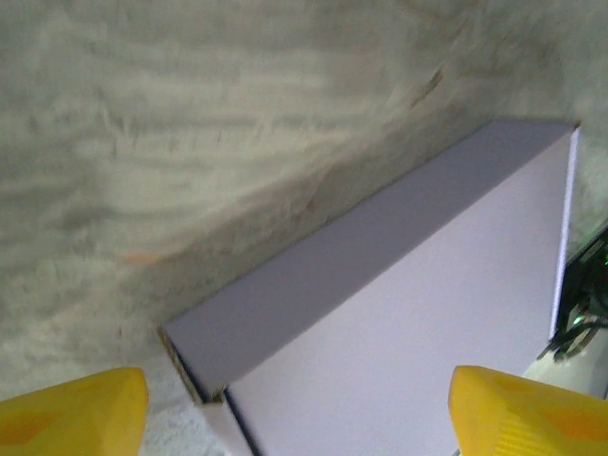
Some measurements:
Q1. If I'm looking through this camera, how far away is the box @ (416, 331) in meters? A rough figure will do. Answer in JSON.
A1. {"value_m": 0.15}

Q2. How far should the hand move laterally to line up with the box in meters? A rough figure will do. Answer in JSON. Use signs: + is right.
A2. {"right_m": 0.04}

